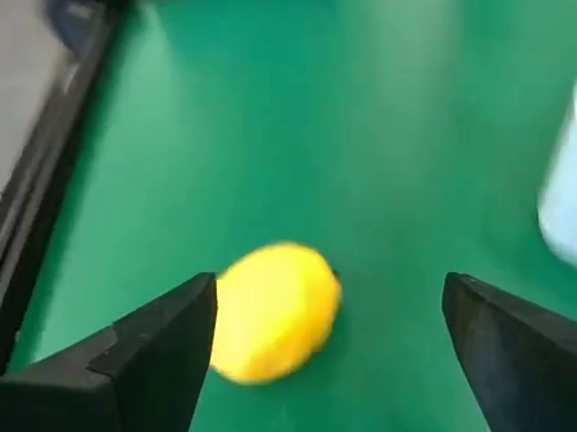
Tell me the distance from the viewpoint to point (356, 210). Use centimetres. Maybe 22.6cm.
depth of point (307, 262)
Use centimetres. About 17.7cm.
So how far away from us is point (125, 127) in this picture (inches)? Close to 11.8in.
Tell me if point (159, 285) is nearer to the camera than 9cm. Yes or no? No.
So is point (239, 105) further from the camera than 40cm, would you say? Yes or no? No.
